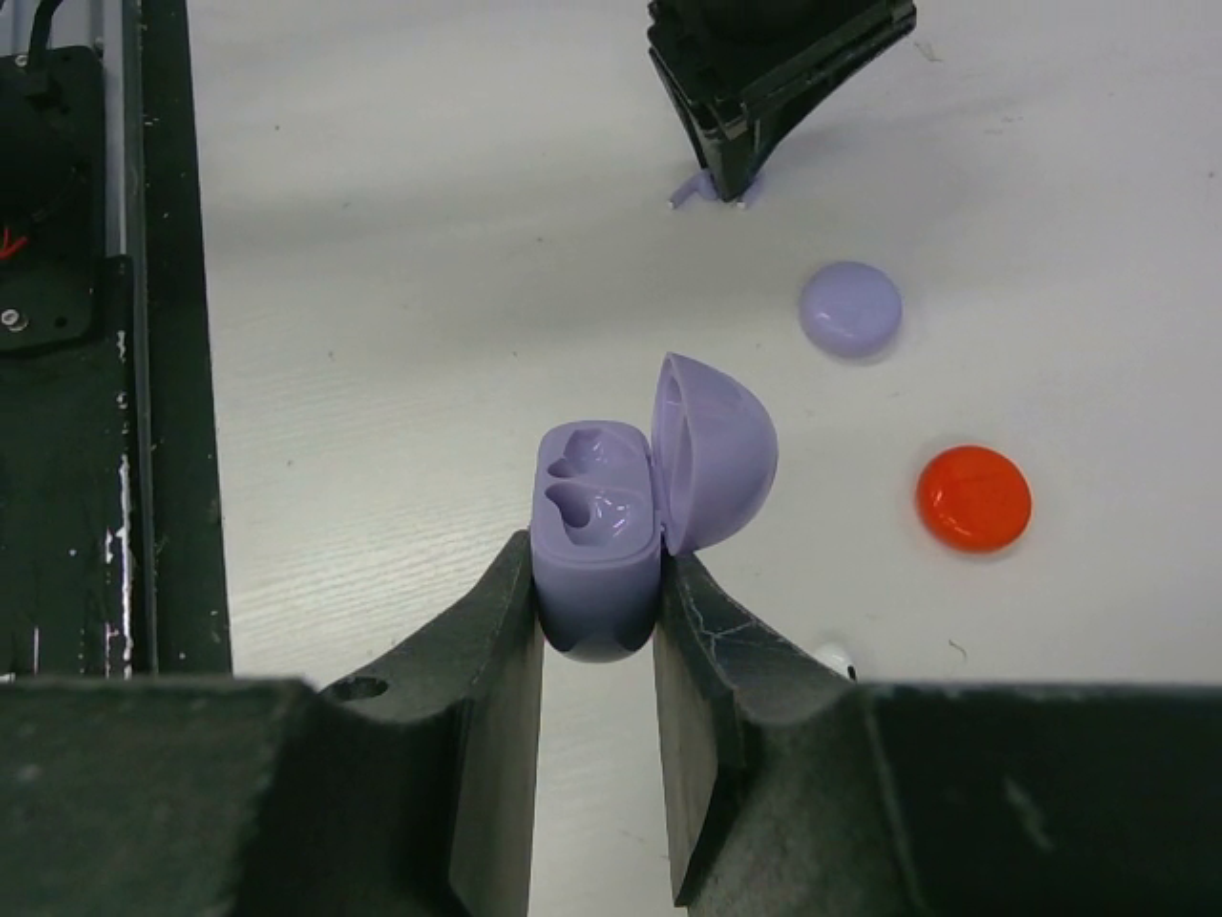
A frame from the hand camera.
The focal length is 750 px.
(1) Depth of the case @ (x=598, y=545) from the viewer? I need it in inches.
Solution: 4.7 in.
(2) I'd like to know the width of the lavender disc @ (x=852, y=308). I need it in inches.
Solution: 2.0 in.
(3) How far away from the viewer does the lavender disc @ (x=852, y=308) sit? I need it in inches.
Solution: 14.2 in.
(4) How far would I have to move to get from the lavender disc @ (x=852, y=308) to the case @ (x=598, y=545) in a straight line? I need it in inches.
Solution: 11.1 in.
